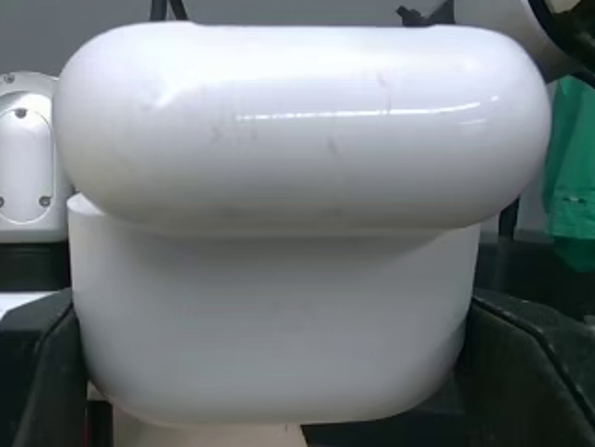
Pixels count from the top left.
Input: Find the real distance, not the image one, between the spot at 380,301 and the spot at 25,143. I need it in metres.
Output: 0.246
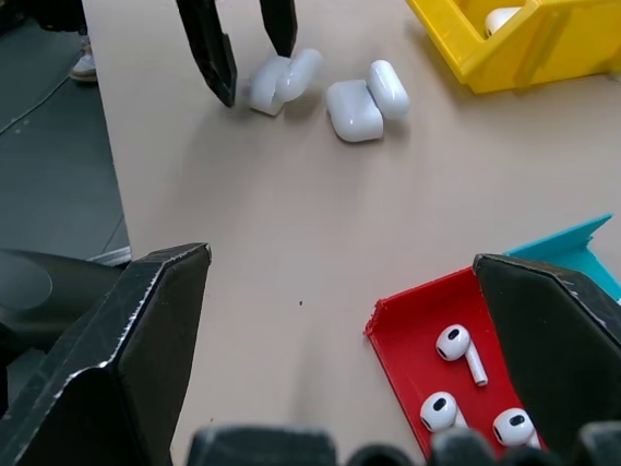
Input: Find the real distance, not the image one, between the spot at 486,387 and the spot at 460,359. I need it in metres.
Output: 0.017
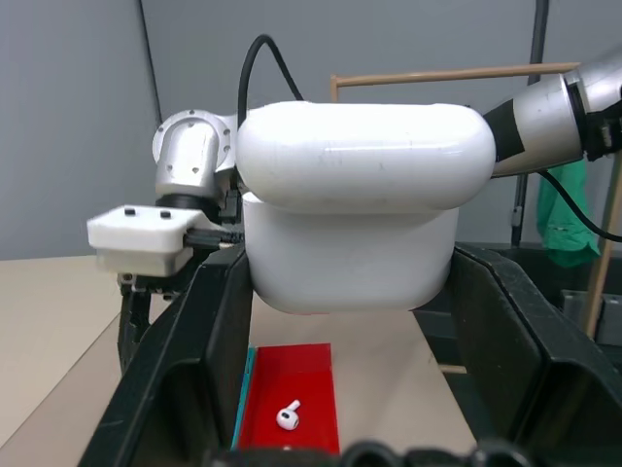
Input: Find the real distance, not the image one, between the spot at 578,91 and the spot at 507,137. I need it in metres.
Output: 0.052
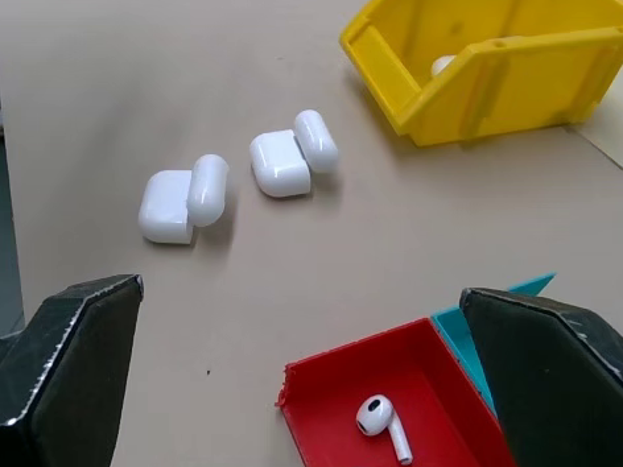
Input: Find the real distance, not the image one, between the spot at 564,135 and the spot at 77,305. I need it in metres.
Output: 0.397
